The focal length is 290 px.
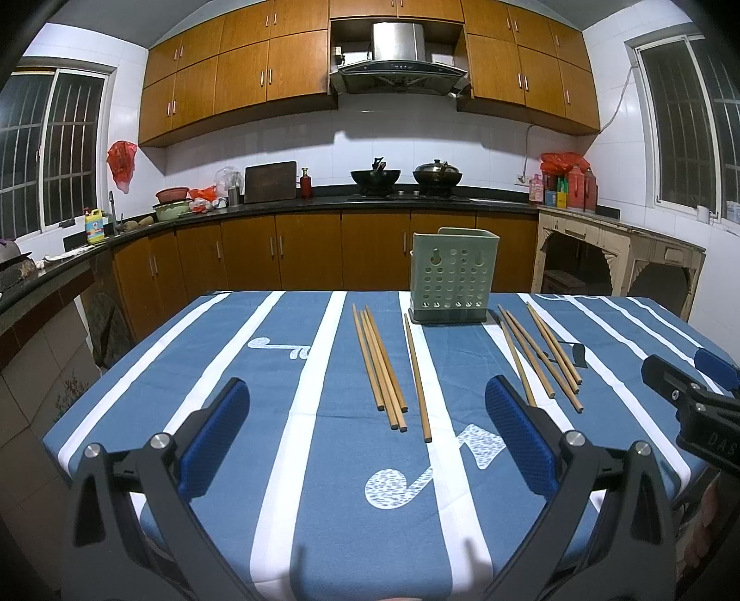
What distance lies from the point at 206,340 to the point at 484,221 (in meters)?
1.512

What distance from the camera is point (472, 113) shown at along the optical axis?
1.711 m

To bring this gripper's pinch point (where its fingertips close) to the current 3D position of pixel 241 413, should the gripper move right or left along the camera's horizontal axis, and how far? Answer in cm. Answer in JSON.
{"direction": "left", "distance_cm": 5.3}

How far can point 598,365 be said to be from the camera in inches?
12.01

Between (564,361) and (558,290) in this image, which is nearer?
(564,361)

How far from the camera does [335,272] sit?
163.5cm

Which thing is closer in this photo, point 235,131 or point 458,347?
point 458,347

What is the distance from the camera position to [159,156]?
1.786m

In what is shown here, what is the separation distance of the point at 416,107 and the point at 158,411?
223.3 centimetres

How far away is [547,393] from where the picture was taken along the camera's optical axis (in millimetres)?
270

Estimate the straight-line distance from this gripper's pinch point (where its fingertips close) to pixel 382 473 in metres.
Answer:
0.126

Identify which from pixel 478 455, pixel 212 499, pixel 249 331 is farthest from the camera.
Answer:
pixel 249 331

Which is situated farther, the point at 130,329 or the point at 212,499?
the point at 130,329

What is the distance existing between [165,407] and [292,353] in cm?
18.6

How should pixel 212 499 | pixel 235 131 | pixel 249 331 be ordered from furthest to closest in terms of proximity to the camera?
1. pixel 235 131
2. pixel 249 331
3. pixel 212 499

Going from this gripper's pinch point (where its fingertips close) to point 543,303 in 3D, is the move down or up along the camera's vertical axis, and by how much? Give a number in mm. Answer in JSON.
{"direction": "up", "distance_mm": 30}

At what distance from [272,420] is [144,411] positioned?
164 millimetres

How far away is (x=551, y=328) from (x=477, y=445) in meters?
0.311

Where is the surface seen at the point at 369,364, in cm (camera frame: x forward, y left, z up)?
(34.5, 0.0, -7.7)

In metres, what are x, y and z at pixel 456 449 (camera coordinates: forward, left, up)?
(0.219, -0.077, -0.131)

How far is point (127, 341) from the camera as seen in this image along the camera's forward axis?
3.727 ft

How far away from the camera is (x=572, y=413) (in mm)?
235

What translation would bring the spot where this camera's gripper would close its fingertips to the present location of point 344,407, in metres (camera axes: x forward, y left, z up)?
(0.146, 0.025, -0.074)

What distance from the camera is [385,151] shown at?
6.119 ft

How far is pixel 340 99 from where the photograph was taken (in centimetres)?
172.1

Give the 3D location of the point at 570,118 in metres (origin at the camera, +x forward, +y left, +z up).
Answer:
(1.331, -1.446, 1.322)

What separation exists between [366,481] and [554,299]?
0.557 meters
